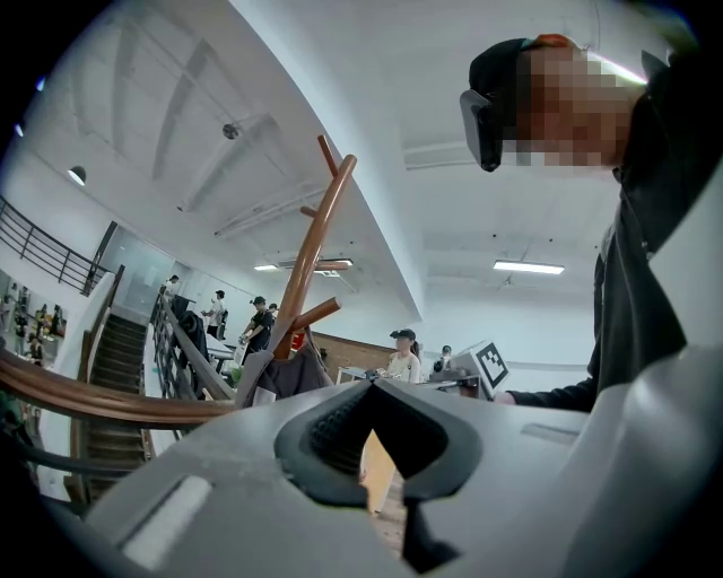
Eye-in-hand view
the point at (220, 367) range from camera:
169 centimeters
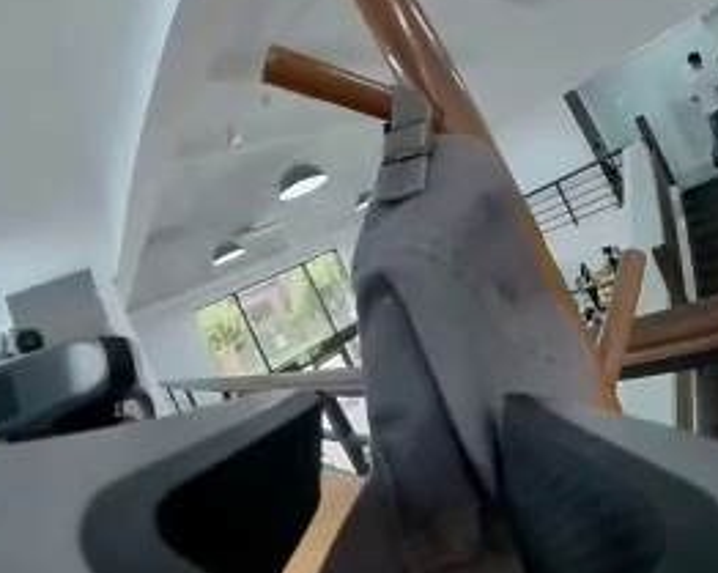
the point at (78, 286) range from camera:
424 centimeters
